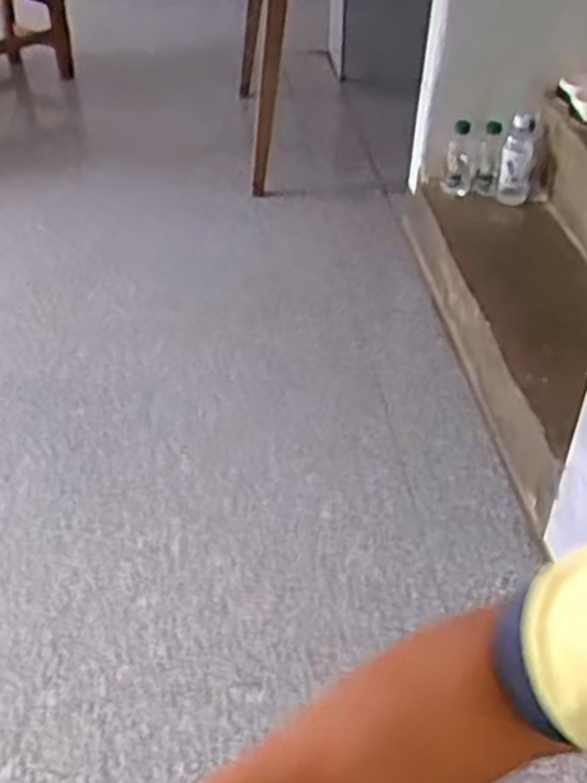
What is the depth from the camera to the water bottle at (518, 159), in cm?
178.4
